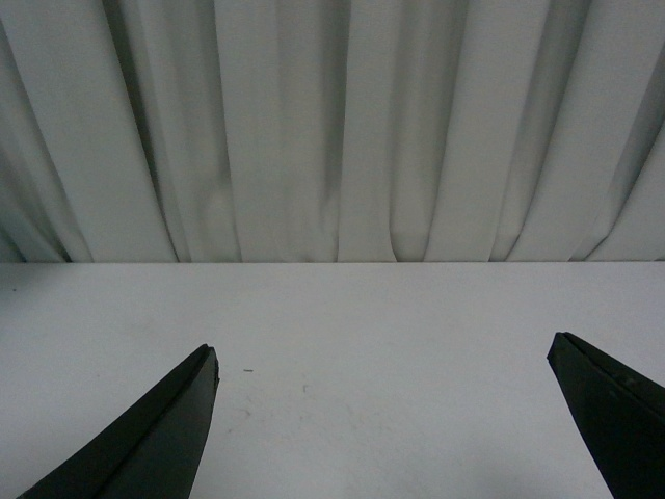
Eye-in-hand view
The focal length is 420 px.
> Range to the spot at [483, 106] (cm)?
45.2
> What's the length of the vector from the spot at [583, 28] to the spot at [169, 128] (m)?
0.458
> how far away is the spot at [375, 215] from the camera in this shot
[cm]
54.6
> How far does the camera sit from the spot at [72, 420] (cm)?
38.1
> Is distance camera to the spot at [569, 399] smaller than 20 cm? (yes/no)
yes
